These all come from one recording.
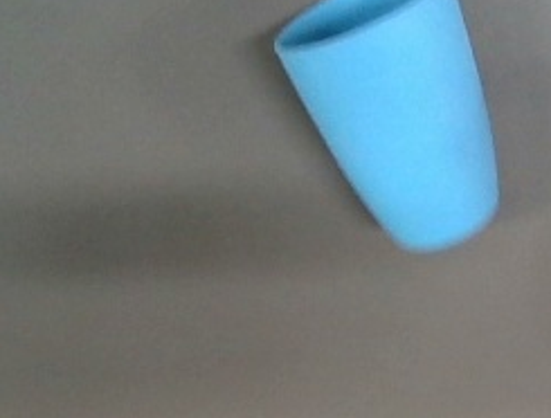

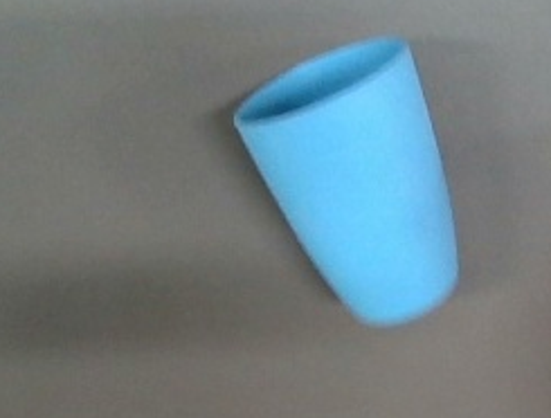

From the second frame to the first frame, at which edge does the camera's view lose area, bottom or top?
top
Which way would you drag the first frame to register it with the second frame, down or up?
down
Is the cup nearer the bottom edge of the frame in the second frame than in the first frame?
yes
